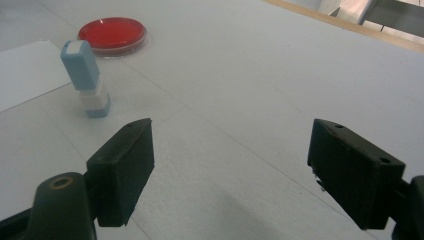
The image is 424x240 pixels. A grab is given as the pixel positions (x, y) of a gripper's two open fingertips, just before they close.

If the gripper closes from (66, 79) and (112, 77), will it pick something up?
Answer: Yes

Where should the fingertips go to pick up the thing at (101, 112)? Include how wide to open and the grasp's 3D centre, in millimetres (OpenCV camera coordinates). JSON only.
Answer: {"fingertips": [[63, 83], [113, 80]], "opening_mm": 38, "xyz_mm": [-98, -30, 172]}

